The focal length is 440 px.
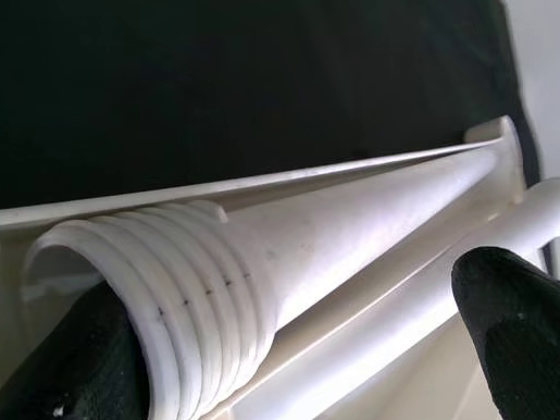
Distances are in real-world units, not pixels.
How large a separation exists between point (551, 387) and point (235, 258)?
56 millimetres

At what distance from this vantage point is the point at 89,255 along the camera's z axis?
7.0cm

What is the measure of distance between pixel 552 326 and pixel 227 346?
0.052 m

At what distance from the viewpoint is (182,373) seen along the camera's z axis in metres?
0.071

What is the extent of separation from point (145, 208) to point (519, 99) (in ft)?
2.070

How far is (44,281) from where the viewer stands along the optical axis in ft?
0.256

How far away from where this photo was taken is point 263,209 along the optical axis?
0.109 meters

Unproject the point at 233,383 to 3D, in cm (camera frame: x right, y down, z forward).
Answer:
(-0.9, 3.2, 8.2)

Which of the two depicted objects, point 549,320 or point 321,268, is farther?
point 321,268

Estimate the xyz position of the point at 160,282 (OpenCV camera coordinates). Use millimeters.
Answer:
(-19, 11, 69)

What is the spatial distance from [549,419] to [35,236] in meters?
0.094

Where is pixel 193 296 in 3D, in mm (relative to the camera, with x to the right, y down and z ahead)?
(-14, 14, 71)

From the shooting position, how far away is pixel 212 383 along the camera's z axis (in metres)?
0.076

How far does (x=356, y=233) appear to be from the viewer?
0.425 feet

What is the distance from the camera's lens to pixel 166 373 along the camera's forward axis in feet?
0.224

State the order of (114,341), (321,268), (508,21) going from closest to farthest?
(114,341), (321,268), (508,21)

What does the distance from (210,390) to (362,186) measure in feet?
0.287

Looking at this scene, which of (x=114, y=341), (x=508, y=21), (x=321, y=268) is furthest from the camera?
(x=508, y=21)

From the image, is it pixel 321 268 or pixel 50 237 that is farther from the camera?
pixel 321 268

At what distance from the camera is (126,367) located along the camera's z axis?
0.215 feet

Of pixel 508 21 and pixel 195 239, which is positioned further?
pixel 508 21

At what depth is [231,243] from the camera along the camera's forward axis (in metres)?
0.085
